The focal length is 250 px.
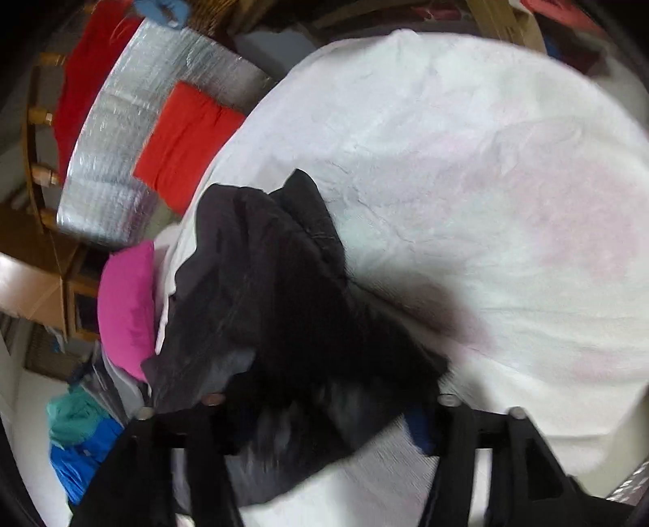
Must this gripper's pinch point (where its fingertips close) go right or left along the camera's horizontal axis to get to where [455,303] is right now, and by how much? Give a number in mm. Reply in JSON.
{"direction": "right", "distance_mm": 81}

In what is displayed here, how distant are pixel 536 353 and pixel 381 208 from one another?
0.162 m

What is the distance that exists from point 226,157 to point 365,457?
2.146 feet

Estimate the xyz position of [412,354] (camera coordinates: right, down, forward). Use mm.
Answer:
(42, 35, 118)

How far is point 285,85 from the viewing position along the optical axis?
1.510 ft

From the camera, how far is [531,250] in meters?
0.120

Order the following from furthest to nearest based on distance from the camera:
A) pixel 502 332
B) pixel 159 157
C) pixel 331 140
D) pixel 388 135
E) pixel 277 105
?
1. pixel 159 157
2. pixel 277 105
3. pixel 331 140
4. pixel 388 135
5. pixel 502 332

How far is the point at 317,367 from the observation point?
13.4cm

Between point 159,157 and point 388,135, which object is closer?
point 388,135

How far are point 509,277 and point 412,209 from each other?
0.293ft

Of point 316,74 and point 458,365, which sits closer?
point 458,365

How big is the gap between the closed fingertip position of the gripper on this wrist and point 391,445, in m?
0.085

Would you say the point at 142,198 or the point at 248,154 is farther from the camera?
the point at 142,198

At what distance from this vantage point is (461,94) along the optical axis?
16.3 cm

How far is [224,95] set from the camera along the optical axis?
2.195 feet

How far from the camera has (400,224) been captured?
7.23 inches

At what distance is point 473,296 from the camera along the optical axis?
0.464 feet

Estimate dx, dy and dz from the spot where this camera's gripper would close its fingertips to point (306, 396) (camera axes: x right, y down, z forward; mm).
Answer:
(-14, 25, 0)

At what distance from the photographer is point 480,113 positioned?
0.149 metres

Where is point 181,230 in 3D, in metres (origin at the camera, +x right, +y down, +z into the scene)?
(-0.425, -0.158, 0.620)

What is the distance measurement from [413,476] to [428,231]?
0.576ft

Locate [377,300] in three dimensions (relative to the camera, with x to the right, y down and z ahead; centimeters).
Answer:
(3.6, 1.2, 18.4)

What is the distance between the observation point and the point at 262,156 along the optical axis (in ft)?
1.269

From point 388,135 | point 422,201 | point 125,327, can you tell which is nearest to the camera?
point 422,201

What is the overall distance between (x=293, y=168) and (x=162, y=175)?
716 mm

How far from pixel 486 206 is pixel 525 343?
0.094 metres

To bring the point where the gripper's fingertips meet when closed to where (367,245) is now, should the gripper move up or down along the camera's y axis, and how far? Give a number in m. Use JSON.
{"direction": "up", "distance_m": 0.069}
